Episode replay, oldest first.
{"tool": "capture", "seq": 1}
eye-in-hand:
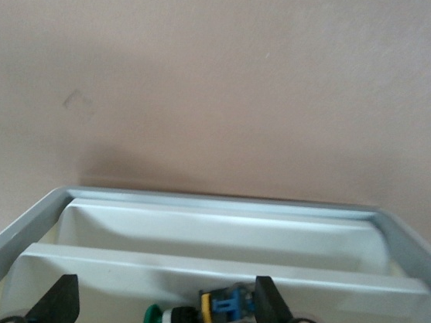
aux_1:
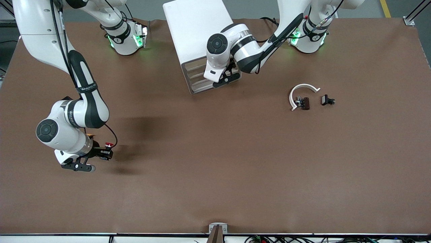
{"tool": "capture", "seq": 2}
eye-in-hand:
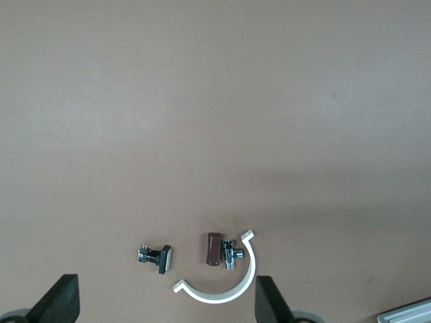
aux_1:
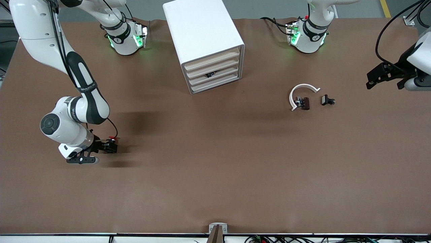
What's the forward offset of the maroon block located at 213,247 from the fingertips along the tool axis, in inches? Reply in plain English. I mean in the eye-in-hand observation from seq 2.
The gripper's remaining advance to be level with the maroon block located at 213,247 is 16.4 inches.

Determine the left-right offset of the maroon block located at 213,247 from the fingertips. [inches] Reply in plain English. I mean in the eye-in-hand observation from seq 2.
The left-right offset of the maroon block located at 213,247 with respect to the end effector is 2.5 inches right.

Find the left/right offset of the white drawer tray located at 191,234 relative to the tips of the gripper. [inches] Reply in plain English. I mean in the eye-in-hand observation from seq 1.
Centering the tool tip on the white drawer tray located at 191,234 calls for a sideways translation of 0.6 inches right.

